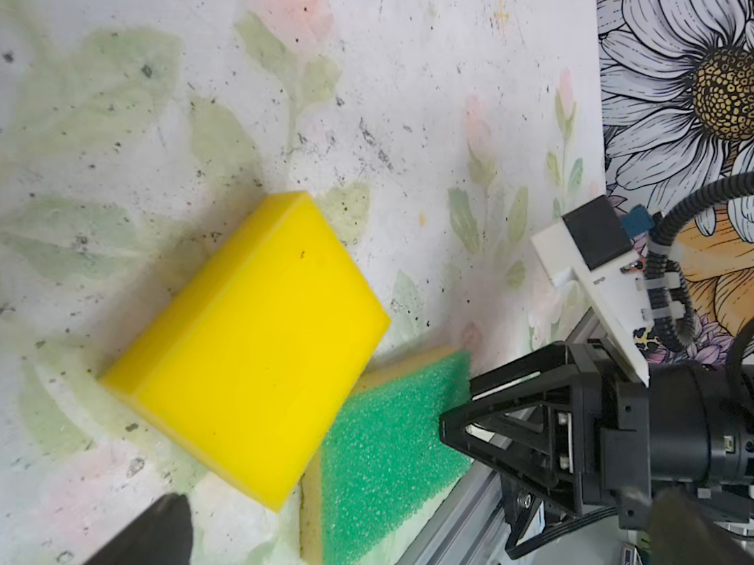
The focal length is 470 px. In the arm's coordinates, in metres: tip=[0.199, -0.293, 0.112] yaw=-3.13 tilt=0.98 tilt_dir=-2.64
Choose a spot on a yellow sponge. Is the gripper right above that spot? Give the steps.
Yellow sponge: pixel (241, 393)
Spot straight below the gripper: (210, 420)
Error right in the image ≈ 0.011 m
Error up in the image ≈ 0.005 m
Image right, in the arm's axes = (cos(yaw), sin(yaw)) = (cos(-3.13), sin(-3.13)) = (-1.000, -0.012)
Image up, in the arm's axes = (-sin(yaw), cos(yaw)) = (0.012, -1.000)
Move = error right × image right + error up × image up = 0.011 × (-1.000, -0.012) + 0.005 × (0.012, -1.000) = (-0.011, -0.005) m
Target = tip + move = (0.199, -0.293) + (-0.011, -0.005) = (0.188, -0.298) m
Distance to move = √((-0.011)² + (-0.005)²) = 0.012 m
Lined up (within 0.02 m)? 0.012 < 0.02, so yes
